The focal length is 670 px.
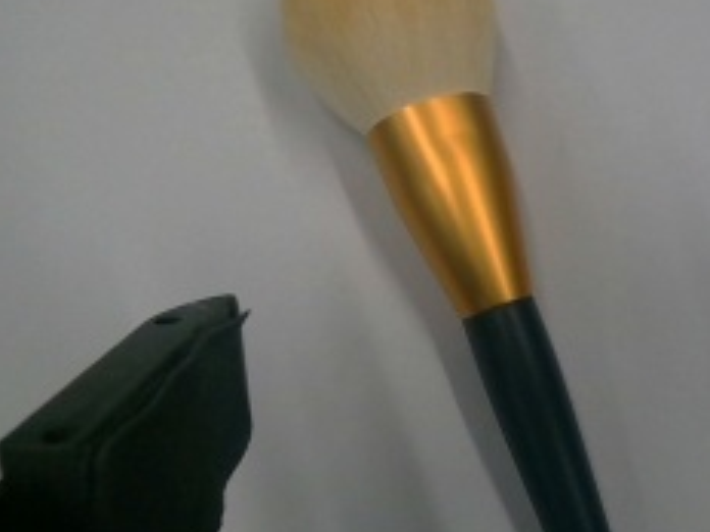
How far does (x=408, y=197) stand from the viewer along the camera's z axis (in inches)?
5.72

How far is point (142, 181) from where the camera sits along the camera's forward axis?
0.549ft

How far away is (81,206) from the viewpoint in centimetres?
16.6

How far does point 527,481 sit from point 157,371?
9.3 cm

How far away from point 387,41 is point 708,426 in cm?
12.1

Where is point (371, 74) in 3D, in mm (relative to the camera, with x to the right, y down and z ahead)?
(4, -40, 143)

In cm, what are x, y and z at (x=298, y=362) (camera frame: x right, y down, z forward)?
(-1.2, 2.2, 15.8)

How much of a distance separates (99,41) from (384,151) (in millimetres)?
80

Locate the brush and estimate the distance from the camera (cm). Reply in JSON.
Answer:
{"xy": [463, 221], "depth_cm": 14.1}

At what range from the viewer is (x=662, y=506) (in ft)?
0.50

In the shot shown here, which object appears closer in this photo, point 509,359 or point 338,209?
point 509,359

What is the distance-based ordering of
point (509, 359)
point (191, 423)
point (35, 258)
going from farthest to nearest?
point (35, 258) > point (509, 359) > point (191, 423)

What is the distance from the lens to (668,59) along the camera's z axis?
0.18 metres

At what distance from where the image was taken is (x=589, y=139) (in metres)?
0.17

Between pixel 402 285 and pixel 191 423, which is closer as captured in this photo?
pixel 191 423

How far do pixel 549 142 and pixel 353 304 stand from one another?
0.07 m

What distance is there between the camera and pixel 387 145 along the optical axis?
145mm

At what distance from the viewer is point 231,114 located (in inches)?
6.76
